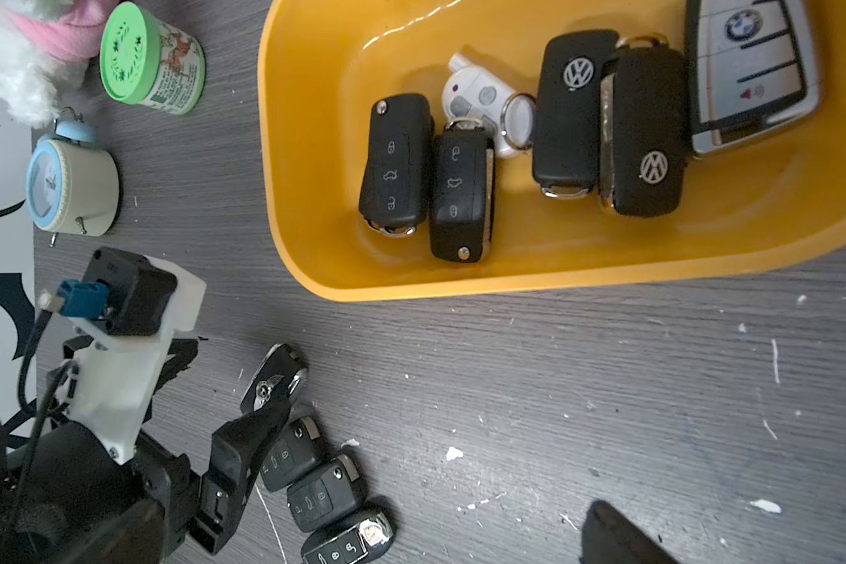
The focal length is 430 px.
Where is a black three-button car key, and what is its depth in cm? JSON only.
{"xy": [463, 176], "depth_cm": 21.6}
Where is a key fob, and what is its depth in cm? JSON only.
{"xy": [577, 52], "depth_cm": 19.1}
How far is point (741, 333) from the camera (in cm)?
17.9
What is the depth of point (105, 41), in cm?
34.0
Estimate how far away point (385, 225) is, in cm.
23.1
